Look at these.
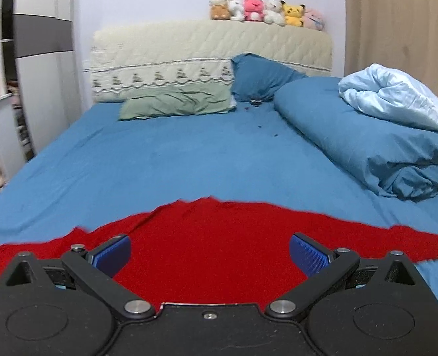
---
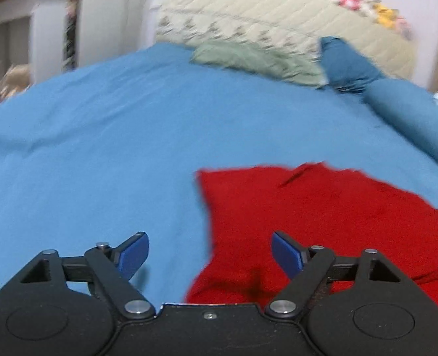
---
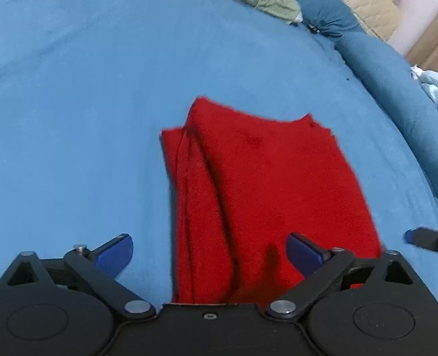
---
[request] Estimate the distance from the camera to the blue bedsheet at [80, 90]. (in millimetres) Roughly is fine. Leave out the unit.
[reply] 199
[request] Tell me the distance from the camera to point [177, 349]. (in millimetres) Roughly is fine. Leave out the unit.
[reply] 45
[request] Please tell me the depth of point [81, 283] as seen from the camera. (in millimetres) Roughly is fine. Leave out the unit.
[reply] 71
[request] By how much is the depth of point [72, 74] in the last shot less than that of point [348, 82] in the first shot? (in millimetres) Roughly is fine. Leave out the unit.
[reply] 610
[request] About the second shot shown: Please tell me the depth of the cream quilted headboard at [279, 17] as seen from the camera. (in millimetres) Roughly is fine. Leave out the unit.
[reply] 1184
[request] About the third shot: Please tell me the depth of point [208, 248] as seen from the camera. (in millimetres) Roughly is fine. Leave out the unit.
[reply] 144
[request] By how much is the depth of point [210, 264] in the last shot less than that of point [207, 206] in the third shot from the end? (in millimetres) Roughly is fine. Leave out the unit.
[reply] 422
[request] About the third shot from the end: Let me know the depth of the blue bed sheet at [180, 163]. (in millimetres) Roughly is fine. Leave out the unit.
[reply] 771
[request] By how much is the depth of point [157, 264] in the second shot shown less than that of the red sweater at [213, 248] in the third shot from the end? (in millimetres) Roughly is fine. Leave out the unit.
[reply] 272
